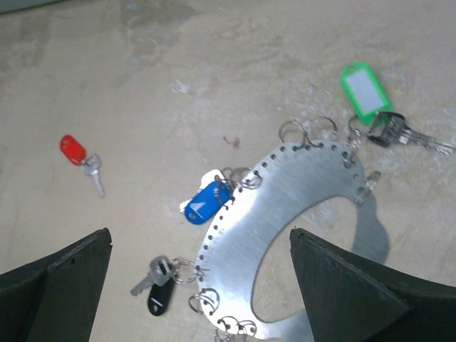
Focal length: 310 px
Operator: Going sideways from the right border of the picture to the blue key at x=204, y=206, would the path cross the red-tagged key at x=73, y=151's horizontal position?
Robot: no
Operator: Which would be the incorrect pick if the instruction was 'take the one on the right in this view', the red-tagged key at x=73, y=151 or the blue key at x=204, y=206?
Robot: the red-tagged key
